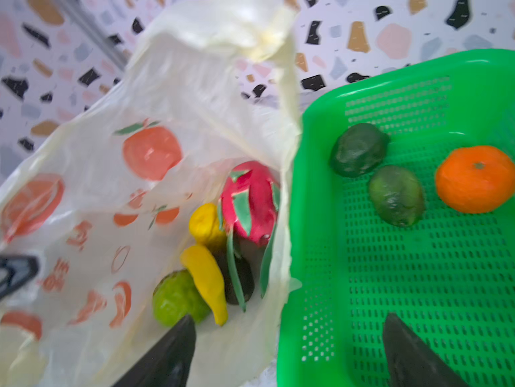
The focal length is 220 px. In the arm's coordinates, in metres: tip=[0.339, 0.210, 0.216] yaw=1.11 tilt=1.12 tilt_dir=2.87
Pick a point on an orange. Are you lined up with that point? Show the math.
Orange: at (477, 178)
Where the gripper would land if lowered straight down: (352, 353)
Gap right in the picture ≈ 0.161 m
Gap up in the picture ≈ 0.138 m
Picture right, in the arm's axes = (cos(yaw), sin(yaw)) = (cos(1.11), sin(1.11)) = (0.445, 0.896)
Picture up, in the arm's axes = (-sin(yaw), cos(yaw)) = (-0.896, 0.445)
Move = gap right × picture right + gap up × picture up = 0.161 × (0.445, 0.896) + 0.138 × (-0.896, 0.445) = (-0.052, 0.206) m
New position = tip + move = (0.339, 0.210) + (-0.052, 0.206) = (0.287, 0.416) m
Length of the move = √((-0.052)² + 0.206²) = 0.212 m
Lined up (within 0.02 m)? 0.212 ≥ 0.02, so no
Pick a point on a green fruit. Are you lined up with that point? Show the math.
Green fruit: at (359, 147)
Where the gripper would land if lowered straight down: (352, 353)
Gap right in the picture ≈ 0.054 m
Gap up in the picture ≈ 0.217 m
Picture right, in the arm's axes = (cos(yaw), sin(yaw)) = (cos(1.11), sin(1.11)) = (0.445, 0.896)
Picture up, in the arm's axes = (-sin(yaw), cos(yaw)) = (-0.896, 0.445)
Move = gap right × picture right + gap up × picture up = 0.054 × (0.445, 0.896) + 0.217 × (-0.896, 0.445) = (-0.170, 0.145) m
New position = tip + move = (0.339, 0.210) + (-0.170, 0.145) = (0.169, 0.355) m
Length of the move = √((-0.170)² + 0.145²) = 0.223 m
Lined up (within 0.02 m)? 0.223 ≥ 0.02, so no
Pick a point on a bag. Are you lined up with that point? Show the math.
Bag: at (86, 194)
Where the gripper would land if lowered straight down: (352, 353)
Gap right in the picture ≈ -0.197 m
Gap up in the picture ≈ 0.112 m
Picture right, in the arm's axes = (cos(yaw), sin(yaw)) = (cos(1.11), sin(1.11)) = (0.445, 0.896)
Picture up, in the arm's axes = (-sin(yaw), cos(yaw)) = (-0.896, 0.445)
Move = gap right × picture right + gap up × picture up = -0.197 × (0.445, 0.896) + 0.112 × (-0.896, 0.445) = (-0.188, -0.127) m
New position = tip + move = (0.339, 0.210) + (-0.188, -0.127) = (0.151, 0.083) m
Length of the move = √((-0.188)² + (-0.127)²) = 0.227 m
Lined up (within 0.02 m)? 0.227 ≥ 0.02, so no
